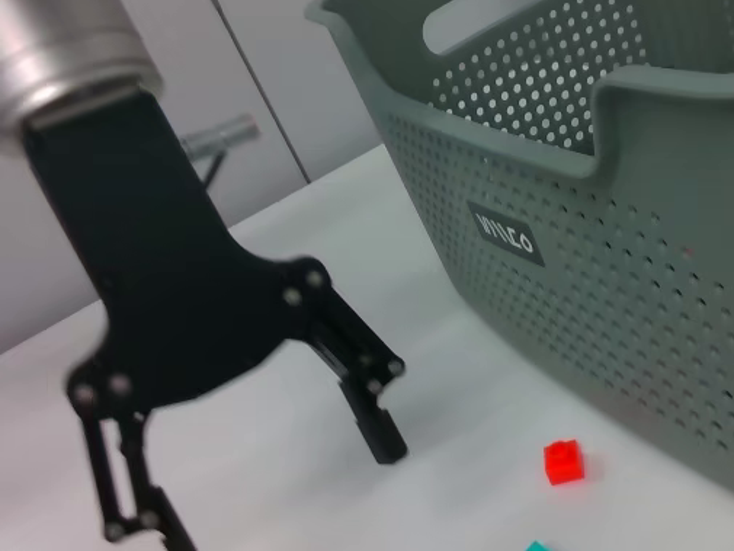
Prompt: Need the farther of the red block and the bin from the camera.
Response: the red block

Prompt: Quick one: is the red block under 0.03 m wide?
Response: yes

